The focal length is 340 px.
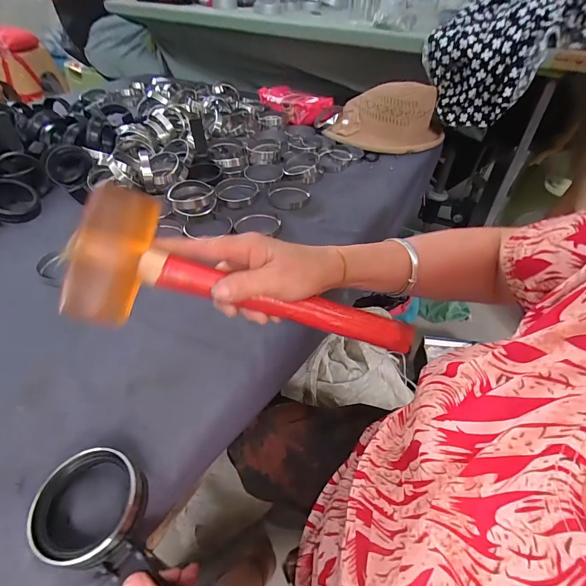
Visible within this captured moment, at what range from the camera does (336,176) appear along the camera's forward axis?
0.641m

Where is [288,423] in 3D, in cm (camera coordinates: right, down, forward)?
(-0.5, 15.8, 41.6)

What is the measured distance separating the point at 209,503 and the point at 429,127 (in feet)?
2.855

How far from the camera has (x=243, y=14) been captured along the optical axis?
34.24 inches

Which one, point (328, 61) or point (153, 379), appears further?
point (328, 61)

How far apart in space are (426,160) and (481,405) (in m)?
0.631

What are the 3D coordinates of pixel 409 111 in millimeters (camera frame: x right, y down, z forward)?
(230, -360, 681)

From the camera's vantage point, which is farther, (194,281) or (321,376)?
(321,376)

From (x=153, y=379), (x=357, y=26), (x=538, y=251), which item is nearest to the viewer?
(x=538, y=251)

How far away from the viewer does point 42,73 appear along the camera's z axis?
1897 mm

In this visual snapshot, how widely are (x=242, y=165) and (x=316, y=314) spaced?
42.0 cm

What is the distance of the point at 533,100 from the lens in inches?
34.10

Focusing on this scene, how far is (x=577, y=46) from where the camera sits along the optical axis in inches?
22.63

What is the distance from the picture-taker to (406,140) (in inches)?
29.63

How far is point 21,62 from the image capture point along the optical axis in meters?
1.679

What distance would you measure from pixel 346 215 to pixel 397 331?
262 millimetres

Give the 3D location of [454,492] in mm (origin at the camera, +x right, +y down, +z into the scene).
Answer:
(95, 117, 202)

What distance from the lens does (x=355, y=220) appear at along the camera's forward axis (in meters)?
0.554

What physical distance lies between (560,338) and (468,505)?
0.359ft

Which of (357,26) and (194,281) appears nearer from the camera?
(194,281)

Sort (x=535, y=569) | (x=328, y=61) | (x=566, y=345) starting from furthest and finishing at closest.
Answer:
1. (x=328, y=61)
2. (x=566, y=345)
3. (x=535, y=569)

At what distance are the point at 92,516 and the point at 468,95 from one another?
2.781ft

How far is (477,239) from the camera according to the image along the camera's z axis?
1.167 ft
